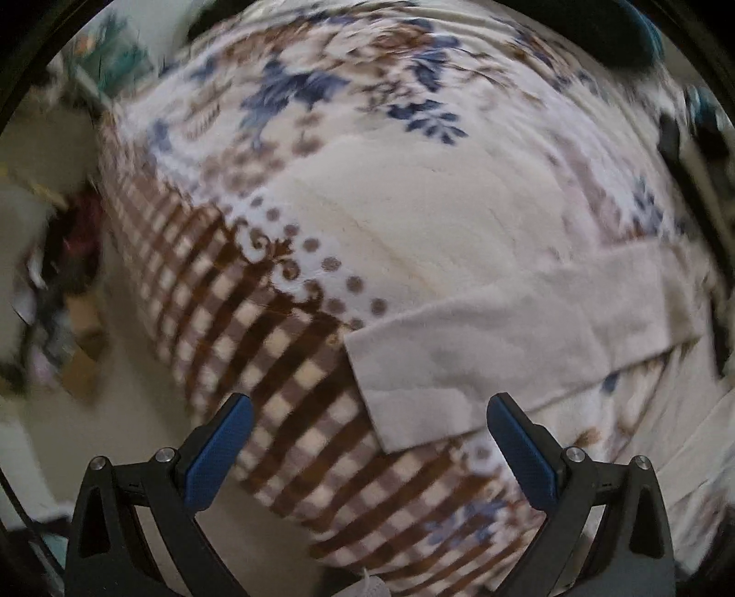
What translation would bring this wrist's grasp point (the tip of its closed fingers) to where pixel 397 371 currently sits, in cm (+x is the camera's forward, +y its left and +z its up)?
(4.2, -1.7, -0.3)

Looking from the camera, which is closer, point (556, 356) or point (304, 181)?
point (556, 356)

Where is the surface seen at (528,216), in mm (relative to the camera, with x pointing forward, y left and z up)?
(183, -121, 71)

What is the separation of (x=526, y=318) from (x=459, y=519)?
15.1 centimetres

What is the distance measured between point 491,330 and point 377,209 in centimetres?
11.3

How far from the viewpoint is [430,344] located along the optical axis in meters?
0.172

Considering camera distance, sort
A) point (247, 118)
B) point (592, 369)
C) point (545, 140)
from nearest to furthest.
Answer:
point (592, 369) < point (545, 140) < point (247, 118)

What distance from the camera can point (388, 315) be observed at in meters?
0.180

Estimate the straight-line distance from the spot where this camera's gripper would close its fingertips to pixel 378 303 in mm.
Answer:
65

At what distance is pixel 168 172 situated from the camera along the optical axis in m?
0.219

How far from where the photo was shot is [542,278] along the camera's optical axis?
175 millimetres

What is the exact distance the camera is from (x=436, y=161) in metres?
0.195

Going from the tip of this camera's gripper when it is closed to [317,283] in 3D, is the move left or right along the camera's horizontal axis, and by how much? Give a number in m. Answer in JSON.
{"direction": "left", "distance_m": 0.035}

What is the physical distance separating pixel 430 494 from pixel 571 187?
268 millimetres

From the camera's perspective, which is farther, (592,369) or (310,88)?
(310,88)

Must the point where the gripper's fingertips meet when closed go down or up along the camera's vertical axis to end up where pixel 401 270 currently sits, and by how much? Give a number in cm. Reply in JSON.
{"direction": "up", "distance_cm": 6.1}

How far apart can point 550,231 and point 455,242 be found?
0.081 m

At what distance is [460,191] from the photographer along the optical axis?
19.0cm

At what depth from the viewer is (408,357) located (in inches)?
6.80

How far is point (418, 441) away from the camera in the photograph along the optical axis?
6.56 inches

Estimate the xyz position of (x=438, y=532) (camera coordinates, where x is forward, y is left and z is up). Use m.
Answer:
(0.153, -0.049, -0.161)

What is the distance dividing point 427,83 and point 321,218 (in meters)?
0.183

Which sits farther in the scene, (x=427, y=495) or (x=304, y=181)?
(x=304, y=181)

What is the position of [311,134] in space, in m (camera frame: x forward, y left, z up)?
(0.208, 0.051, 0.153)

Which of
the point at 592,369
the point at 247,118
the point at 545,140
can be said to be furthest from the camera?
the point at 247,118

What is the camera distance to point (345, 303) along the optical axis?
18.3cm

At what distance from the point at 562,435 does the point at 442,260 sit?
158 mm
